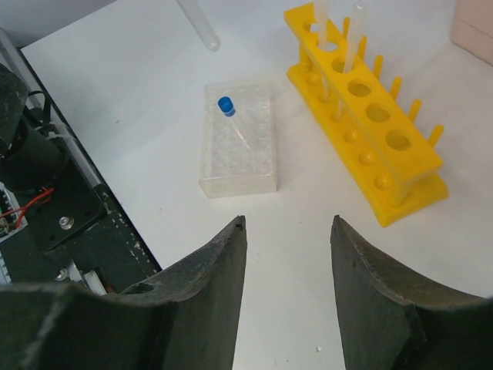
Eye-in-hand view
depth of the blue cap
A) 62.0 centimetres B) 7.4 centimetres C) 30.6 centimetres D) 15.1 centimetres
C

depth of the yellow tube rack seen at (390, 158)
A) 54.6 centimetres B) 26.3 centimetres
B

Are the gripper and the blue cap aligned to within 3.8 centimetres?
A) No B) Yes
A

Checking alignment with the yellow tube rack: does the arm go left or right?
A) right B) left
A

